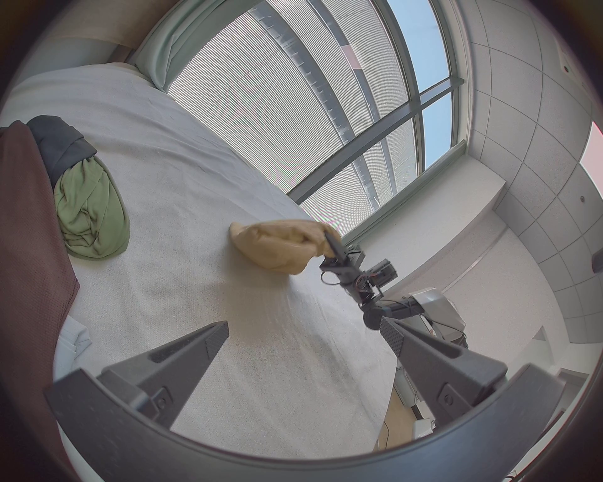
Prompt: Which of the surface at [297, 242] and the surface at [439, 268] is the camera farther from?
Response: surface at [439, 268]

Prompt: Which of the surface at [217, 216] and the surface at [373, 211] is the camera farther from?
Response: surface at [373, 211]

Prompt: Which of the surface at [364, 167] and the surface at [283, 106] is the camera farther from?
Response: surface at [364, 167]

Prompt: Depth estimate for the surface at [409, 136], please. [feet] Just the number.
Response: 4.7

Prompt: distance from the surface at [439, 268] to the surface at [283, 106] (feet)? Just the number.
Response: 9.1

Prompt: Quick check: how far is the surface at [217, 216] from the surface at [373, 211] (feet)? Just the number.
Response: 6.8

